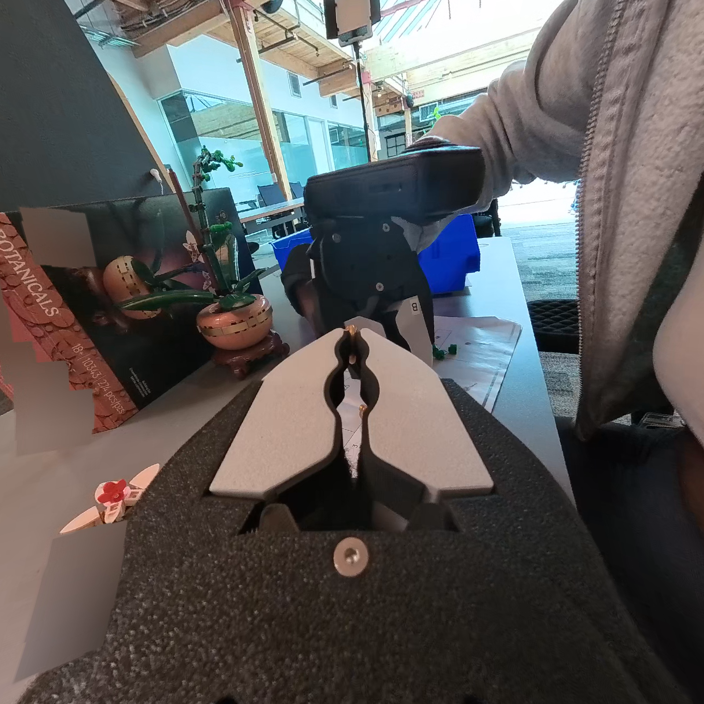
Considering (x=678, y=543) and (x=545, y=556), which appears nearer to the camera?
(x=545, y=556)

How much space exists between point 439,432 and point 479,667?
44mm

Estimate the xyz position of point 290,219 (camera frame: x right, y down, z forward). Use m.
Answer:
(-0.623, -1.332, 2.977)

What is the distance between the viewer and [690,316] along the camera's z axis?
154mm

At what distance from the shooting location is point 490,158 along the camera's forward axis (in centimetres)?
28.3

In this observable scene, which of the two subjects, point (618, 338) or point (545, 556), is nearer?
point (545, 556)

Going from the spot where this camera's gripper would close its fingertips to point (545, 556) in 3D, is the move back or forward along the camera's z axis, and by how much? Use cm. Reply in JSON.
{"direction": "back", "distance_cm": 9.1}

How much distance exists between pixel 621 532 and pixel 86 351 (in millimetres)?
490

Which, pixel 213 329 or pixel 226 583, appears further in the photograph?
pixel 213 329

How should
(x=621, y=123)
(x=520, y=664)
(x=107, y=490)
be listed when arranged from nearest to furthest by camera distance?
(x=520, y=664), (x=621, y=123), (x=107, y=490)

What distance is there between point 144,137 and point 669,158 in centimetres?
57.8

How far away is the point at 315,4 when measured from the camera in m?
4.433

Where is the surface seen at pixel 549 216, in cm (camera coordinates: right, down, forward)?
(265.5, -182.7, 397.1)

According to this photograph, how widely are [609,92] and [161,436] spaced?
15.51 inches

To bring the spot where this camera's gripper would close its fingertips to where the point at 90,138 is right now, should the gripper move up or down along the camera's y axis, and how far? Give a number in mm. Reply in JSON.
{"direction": "up", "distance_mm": 256}

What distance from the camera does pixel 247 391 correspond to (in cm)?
9.1

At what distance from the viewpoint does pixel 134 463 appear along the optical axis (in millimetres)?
242

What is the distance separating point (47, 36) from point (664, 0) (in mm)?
579

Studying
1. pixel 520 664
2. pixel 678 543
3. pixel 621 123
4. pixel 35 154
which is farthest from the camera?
pixel 35 154

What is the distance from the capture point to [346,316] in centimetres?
19.5

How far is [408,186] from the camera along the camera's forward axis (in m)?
0.126

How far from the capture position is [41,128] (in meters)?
0.328

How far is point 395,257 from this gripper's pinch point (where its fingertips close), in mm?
94

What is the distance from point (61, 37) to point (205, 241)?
33.8 centimetres

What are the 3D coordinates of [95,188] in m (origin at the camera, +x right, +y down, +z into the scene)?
(-0.315, -0.201, 0.363)

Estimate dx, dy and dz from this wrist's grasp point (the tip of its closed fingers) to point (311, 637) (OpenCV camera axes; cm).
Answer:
(-0.6, 4.9, -10.3)

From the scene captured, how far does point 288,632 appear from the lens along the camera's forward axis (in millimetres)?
42
